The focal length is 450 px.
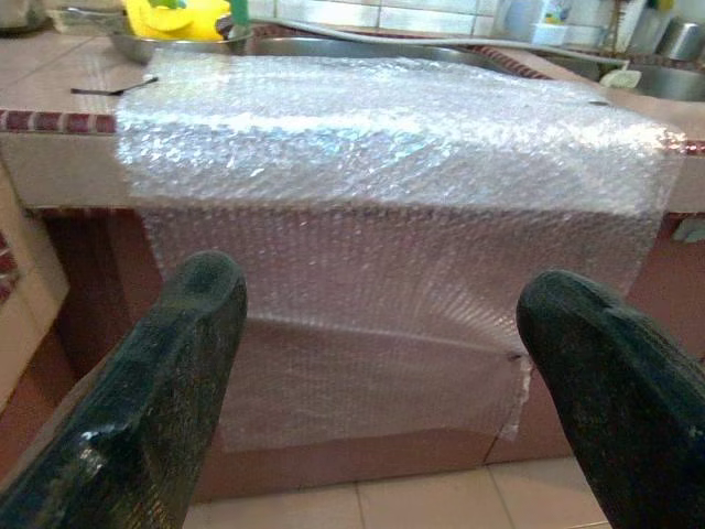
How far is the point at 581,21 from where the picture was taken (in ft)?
2.903

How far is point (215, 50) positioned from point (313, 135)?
204 mm

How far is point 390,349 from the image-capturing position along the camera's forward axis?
0.573m

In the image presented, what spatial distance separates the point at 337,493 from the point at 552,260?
662 mm

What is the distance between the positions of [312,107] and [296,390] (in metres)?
0.391

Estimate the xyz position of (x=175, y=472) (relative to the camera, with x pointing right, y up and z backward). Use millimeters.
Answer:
(-27, -31, -66)

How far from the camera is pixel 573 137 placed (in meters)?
0.383

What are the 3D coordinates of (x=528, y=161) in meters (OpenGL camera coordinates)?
(0.148, 0.089, -0.378)

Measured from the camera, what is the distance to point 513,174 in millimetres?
380

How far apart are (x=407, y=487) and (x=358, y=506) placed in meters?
0.104

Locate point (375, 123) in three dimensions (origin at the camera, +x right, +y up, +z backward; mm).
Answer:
(16, 112, -351)

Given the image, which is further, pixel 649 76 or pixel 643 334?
pixel 649 76

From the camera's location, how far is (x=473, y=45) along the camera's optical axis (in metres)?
0.782

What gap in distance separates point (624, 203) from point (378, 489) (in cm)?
71.5

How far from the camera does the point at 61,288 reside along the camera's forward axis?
0.414 m

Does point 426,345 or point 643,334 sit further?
point 426,345

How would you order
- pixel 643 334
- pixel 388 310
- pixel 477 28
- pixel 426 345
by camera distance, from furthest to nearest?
pixel 477 28 > pixel 426 345 > pixel 388 310 > pixel 643 334

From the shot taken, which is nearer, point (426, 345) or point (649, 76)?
point (426, 345)

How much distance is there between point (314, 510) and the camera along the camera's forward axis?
2.746ft

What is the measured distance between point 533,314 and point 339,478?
0.863 m

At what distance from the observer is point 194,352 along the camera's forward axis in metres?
0.069

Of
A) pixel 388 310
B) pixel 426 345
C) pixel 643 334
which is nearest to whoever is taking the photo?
pixel 643 334

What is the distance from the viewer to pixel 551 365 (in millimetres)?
89
